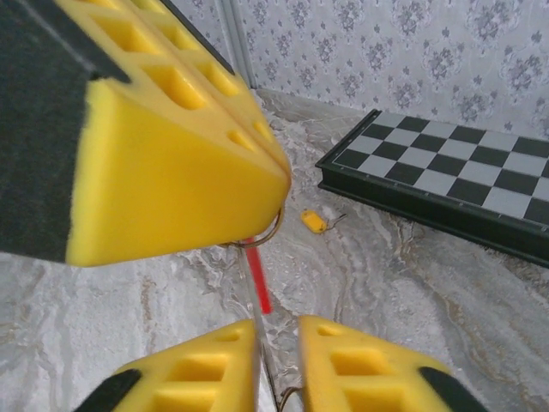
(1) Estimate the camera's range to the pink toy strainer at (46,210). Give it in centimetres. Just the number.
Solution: No pink toy strainer visible.
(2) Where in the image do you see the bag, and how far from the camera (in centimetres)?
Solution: No bag in this image.
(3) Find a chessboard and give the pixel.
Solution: (445,172)
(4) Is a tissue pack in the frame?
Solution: No.
